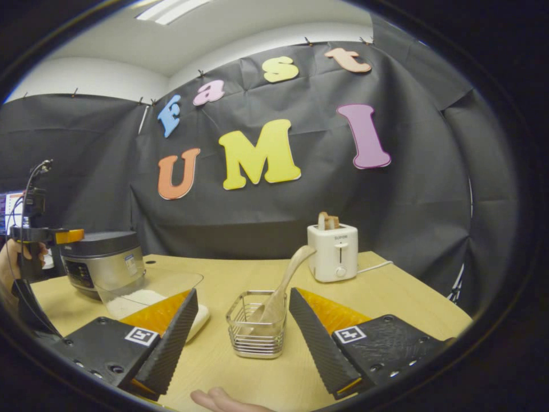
The depth of point (185, 156) is 102.0 cm.
Looking through the camera, point (249, 347) is about 18.4 cm away.
The direct distance between point (141, 142) and point (333, 250) works out to 164.0 cm.
The actual distance between point (322, 110) and point (249, 347) is close to 92.3 cm.
The range from the camera to point (168, 263) is 75.6 cm.
Point (333, 250) is at a depth of 47.9 cm.
